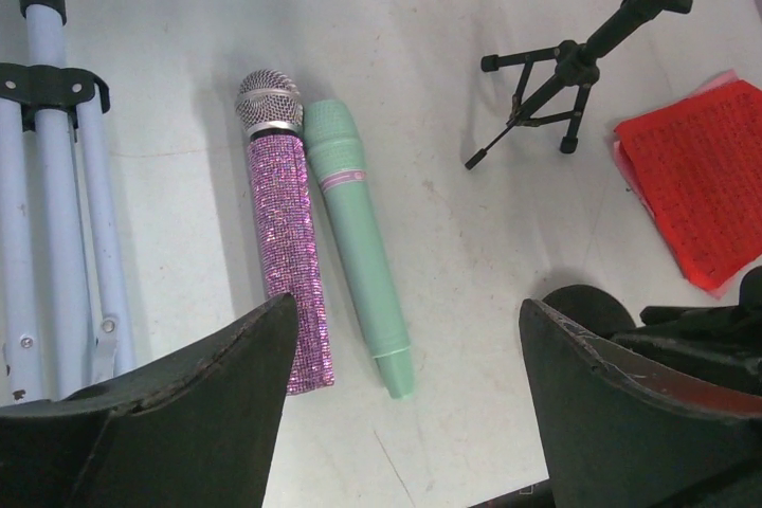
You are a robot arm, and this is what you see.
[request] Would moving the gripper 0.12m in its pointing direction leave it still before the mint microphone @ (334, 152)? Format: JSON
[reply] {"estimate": true}
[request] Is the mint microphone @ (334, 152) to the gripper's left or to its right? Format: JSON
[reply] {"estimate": "left"}
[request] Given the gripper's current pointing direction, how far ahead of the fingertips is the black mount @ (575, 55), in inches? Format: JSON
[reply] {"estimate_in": 10.3}
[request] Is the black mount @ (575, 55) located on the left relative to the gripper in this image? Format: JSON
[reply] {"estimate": false}
